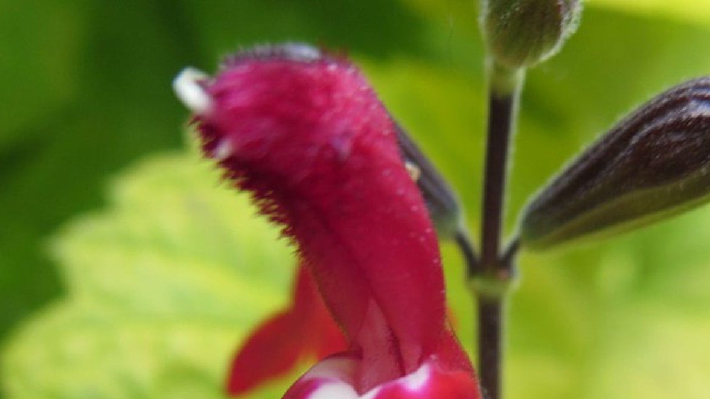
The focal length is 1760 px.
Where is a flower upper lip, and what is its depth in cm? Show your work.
Pixel: (331, 194)
Edge pixels: (244, 55), (430, 353)
Apparent size = √((430 − 244)² + (353 − 55)²) = 351 px
Real size ≈ 1.2 cm
Depth = focal length × real size / apparent size = 1760 × 1.2 / 351 = 6.0 cm
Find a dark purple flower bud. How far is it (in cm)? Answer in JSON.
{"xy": [430, 186], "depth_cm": 7.0}
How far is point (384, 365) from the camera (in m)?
0.064
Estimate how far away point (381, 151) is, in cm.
6.2
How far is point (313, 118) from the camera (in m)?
0.061
